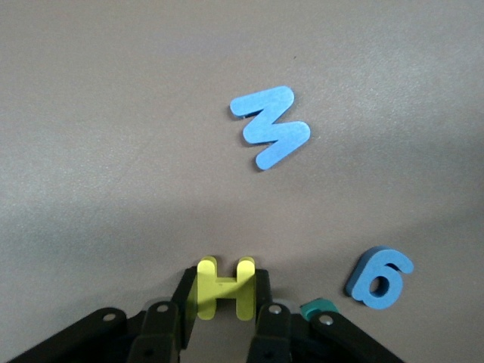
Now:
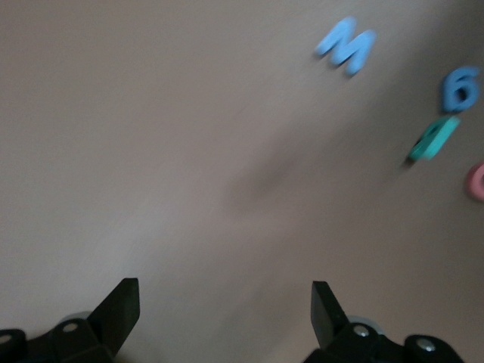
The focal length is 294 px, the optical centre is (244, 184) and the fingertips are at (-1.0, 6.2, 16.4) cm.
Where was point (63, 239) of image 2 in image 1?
out of view
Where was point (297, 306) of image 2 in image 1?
out of view
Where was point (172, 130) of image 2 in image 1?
out of view
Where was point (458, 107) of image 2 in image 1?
[367, 299]
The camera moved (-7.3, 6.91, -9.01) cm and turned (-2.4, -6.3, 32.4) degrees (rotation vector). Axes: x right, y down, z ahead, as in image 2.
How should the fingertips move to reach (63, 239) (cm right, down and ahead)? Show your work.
In image 1: out of view, so can't triangulate
Depth by eye ≈ 27.4 cm
Right of the camera ≈ -17.1 cm
Down from the camera ≈ 5.2 cm
Offset = (right, down, depth) − fingertips = (-17.1, 5.2, 27.4) − (-1.0, 6.2, 16.4) = (-16.1, -1.0, 11.0) cm
Between the fingers? no
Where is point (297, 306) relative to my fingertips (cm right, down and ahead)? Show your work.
In image 1: out of view, so can't triangulate
Depth by eye ≈ 26.7 cm
Right of the camera = (x − centre x) × depth / focal length = (297 − 244) × 26.7 / 294 = 4.8 cm
Down from the camera = (y − centre y) × depth / focal length = (306 − 184) × 26.7 / 294 = 11.1 cm
Offset = (right, down, depth) − fingertips = (4.8, 11.1, 26.7) − (-1.0, 6.2, 16.4) = (5.8, 4.9, 10.3) cm
Between the fingers? no
